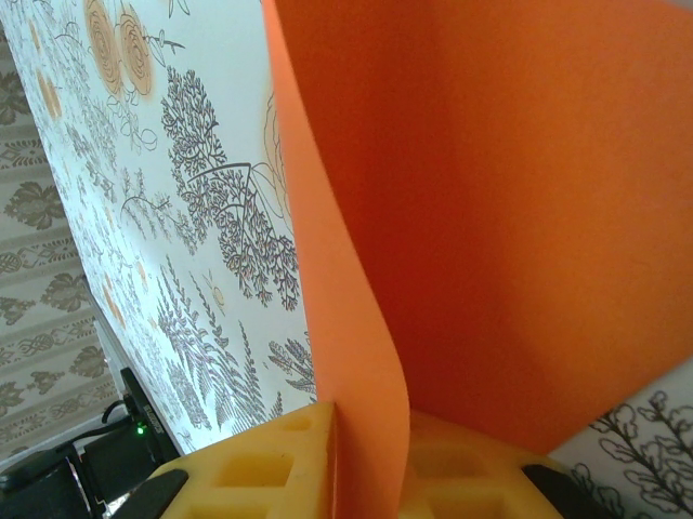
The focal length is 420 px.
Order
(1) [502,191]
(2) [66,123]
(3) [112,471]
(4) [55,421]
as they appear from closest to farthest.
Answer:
(1) [502,191] < (2) [66,123] < (3) [112,471] < (4) [55,421]

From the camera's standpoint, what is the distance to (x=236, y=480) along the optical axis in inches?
2.60

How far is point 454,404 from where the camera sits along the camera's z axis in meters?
0.07

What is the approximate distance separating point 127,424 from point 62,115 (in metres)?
0.30

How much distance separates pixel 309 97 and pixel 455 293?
0.130 feet

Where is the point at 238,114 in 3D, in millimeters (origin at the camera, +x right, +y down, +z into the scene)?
(-27, -36, 104)

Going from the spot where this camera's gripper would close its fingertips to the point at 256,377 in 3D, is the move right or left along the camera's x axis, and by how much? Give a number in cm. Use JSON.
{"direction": "left", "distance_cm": 3.6}

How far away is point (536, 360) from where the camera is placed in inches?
2.38

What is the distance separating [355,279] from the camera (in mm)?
70

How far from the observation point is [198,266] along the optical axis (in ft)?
0.55

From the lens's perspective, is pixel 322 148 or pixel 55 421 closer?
pixel 322 148

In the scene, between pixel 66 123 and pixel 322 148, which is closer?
pixel 322 148

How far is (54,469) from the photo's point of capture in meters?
0.37

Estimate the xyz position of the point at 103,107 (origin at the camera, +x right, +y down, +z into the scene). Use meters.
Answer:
(-0.121, -0.075, 0.206)

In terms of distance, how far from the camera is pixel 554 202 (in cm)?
5.2

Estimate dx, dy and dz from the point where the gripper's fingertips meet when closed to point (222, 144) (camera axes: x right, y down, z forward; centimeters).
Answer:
(-3.6, -6.7, 2.3)

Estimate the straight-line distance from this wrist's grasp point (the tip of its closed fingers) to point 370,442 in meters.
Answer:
0.02

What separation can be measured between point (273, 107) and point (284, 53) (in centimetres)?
2.4

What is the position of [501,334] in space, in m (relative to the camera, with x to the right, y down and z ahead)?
(0.023, 0.011, 0.064)

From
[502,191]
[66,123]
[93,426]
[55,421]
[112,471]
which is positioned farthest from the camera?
[55,421]

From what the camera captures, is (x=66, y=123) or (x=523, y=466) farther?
(x=66, y=123)

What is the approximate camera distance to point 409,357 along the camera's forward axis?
0.08 m

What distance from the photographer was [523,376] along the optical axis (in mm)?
63

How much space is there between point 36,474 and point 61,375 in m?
0.38

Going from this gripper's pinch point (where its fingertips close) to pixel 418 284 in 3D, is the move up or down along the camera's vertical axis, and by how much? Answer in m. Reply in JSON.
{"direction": "up", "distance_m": 0.031}

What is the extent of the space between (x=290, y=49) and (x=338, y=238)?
1.22 inches

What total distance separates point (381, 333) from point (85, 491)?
458 mm
